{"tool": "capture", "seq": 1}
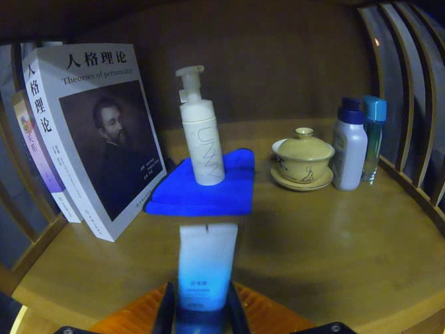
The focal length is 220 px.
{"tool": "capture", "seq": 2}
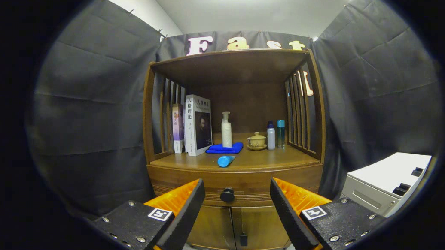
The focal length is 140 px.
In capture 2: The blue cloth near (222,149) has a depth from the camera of 57cm.
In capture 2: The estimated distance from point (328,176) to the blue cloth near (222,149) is 108cm.
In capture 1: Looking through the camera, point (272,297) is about 14cm away.
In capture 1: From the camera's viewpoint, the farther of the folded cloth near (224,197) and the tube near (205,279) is the folded cloth.
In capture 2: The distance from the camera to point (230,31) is 123cm.
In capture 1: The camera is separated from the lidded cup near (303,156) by 25cm.
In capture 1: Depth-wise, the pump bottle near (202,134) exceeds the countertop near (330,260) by 10cm.
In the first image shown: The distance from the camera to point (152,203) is 27cm.
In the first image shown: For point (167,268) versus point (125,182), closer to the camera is point (167,268).
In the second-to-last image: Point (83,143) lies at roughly 19cm from the camera.
